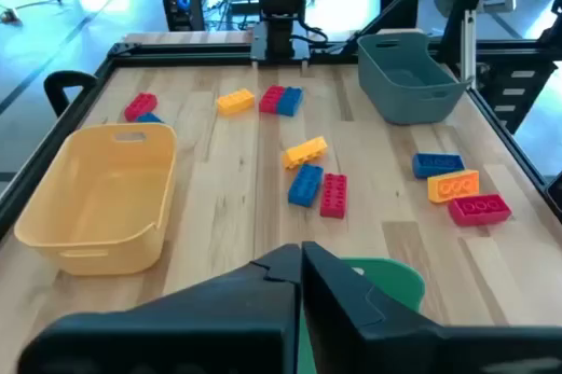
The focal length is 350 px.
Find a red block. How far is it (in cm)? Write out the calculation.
Location: (482, 209)
Opposite edges: (450, 213), (508, 207)
Size in the image = √((508 − 450)² + (213 − 207)²) = 58 px
True size ≈ 7.3 cm
Depth = focal length × true size / size in the image = 350 × 7.3 / 58 = 44.1 cm
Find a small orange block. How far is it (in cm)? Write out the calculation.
Location: (455, 184)
Opposite edges: (428, 190), (478, 181)
Size in the image = √((478 − 428)² + (190 − 181)²) = 51 px
True size ≈ 6.8 cm
Depth = focal length × true size / size in the image = 350 × 6.8 / 51 = 46.7 cm
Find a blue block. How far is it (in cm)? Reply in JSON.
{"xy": [302, 192], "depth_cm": 46.2}
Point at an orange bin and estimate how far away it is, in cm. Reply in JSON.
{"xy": [92, 222], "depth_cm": 45.1}
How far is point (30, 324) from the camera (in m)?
0.36
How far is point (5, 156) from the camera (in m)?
1.83
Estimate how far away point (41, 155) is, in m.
0.53
